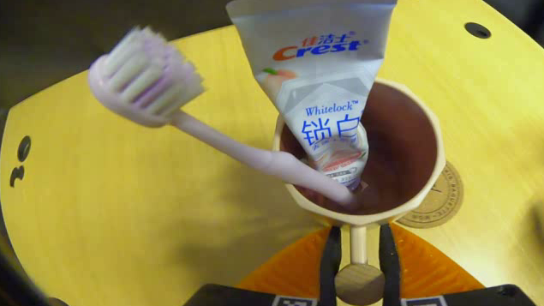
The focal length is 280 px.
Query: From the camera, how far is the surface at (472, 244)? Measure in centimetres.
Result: 19.5 cm.
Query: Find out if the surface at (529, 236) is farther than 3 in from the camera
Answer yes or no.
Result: Yes.
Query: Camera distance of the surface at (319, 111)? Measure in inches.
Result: 3.7 in.
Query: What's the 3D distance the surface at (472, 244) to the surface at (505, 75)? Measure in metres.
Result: 0.302 m.
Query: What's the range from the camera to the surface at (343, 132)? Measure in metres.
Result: 0.103 m.
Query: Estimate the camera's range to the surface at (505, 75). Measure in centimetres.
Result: 28.4 cm.
